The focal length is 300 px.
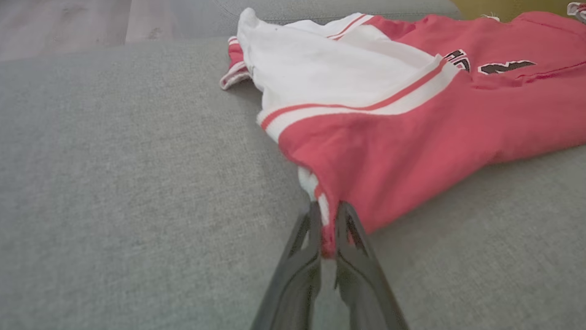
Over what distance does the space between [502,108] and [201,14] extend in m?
0.62

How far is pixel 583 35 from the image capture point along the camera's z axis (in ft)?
1.00

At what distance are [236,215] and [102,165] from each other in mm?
75

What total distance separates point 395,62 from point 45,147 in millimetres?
205

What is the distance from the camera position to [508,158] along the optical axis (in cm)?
15.6

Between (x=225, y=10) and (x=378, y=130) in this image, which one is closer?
(x=378, y=130)

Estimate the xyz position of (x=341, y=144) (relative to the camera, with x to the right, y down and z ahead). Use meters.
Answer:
(0.020, -0.008, 0.124)

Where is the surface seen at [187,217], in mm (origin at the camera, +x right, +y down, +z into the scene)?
(-45, 23, 133)

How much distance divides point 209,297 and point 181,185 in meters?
0.06

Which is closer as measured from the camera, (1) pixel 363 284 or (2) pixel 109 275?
(1) pixel 363 284

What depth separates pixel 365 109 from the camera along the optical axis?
15.4cm

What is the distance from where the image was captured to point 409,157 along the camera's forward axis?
5.43 inches

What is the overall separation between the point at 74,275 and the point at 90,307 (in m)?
0.02

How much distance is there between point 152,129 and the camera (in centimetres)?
18.0

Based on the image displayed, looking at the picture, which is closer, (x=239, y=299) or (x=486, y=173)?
(x=239, y=299)

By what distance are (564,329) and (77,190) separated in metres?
0.22

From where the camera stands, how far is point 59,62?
266mm

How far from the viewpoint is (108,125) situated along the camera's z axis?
0.18 m

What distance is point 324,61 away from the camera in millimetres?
191

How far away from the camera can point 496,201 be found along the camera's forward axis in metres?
0.14

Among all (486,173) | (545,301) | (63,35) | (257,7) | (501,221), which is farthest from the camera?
(63,35)

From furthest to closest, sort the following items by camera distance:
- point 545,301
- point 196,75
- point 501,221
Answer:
1. point 196,75
2. point 501,221
3. point 545,301

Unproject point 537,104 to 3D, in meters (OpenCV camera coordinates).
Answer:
(0.166, -0.042, 0.187)
